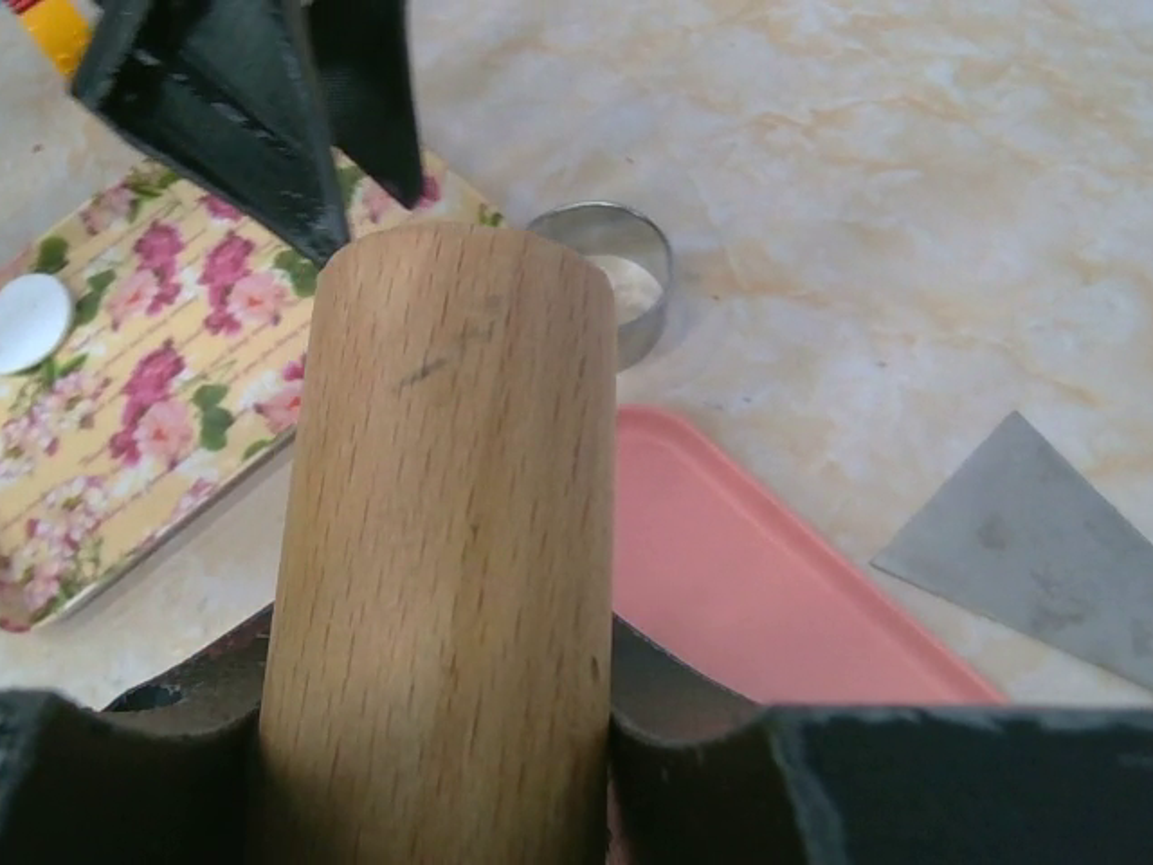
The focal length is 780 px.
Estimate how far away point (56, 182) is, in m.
0.482
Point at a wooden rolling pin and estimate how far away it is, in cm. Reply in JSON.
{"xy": [438, 653], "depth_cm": 6.7}
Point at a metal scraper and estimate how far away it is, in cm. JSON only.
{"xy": [1016, 545], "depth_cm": 27.5}
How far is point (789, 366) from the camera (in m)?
0.323
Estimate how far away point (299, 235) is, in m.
0.235
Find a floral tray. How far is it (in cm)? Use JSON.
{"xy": [83, 449], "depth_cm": 38.4}
